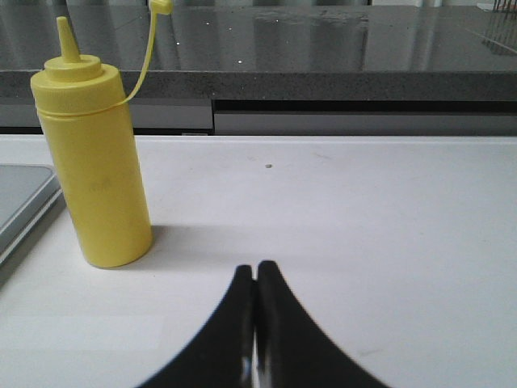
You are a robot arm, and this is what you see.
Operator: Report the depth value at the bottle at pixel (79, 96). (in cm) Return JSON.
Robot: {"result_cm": 27.0}
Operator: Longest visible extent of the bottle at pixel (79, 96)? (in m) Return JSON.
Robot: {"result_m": 0.199}
